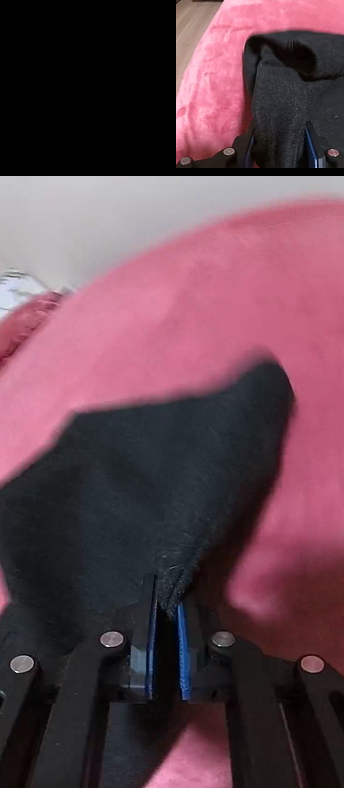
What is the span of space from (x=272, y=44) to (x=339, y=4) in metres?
0.541

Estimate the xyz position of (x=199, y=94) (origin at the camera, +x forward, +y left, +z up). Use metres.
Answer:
(0.203, 0.089, -0.014)

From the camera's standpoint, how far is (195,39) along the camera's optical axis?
3.138 ft

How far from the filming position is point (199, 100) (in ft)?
0.646

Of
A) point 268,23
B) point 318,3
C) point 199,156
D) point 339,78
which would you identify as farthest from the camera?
point 318,3

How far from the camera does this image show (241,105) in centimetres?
19.6

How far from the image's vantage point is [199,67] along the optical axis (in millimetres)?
231

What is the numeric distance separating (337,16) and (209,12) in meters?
1.141

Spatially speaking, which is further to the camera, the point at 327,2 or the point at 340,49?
the point at 327,2

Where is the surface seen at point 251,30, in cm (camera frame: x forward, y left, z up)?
(29.4, 2.0, 11.1)

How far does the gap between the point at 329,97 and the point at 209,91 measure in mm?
173

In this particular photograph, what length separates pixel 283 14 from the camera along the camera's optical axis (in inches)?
13.65

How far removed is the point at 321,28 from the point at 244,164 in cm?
35.6

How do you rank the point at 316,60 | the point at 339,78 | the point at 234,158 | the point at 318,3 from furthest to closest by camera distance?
the point at 318,3 > the point at 339,78 > the point at 316,60 > the point at 234,158

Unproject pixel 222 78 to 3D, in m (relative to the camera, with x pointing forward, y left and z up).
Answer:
(0.220, 0.058, 0.008)

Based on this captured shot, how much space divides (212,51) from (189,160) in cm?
21.5

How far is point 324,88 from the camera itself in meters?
0.196

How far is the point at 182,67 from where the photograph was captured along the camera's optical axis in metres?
0.806

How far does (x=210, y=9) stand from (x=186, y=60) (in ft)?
2.183

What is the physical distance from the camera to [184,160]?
6.8cm

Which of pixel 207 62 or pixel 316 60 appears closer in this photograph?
pixel 316 60

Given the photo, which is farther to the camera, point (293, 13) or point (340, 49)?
point (293, 13)

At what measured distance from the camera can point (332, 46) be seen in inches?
7.89
